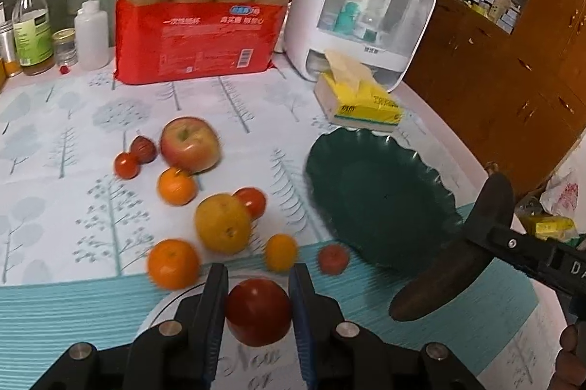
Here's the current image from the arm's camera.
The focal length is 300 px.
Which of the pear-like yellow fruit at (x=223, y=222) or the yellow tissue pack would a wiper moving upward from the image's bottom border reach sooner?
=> the pear-like yellow fruit
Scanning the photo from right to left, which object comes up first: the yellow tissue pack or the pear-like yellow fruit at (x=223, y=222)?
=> the yellow tissue pack
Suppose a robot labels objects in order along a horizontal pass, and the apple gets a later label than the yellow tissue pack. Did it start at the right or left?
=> right
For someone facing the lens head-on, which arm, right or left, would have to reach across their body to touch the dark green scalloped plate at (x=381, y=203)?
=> right
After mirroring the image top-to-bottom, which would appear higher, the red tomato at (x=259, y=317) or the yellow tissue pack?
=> the red tomato
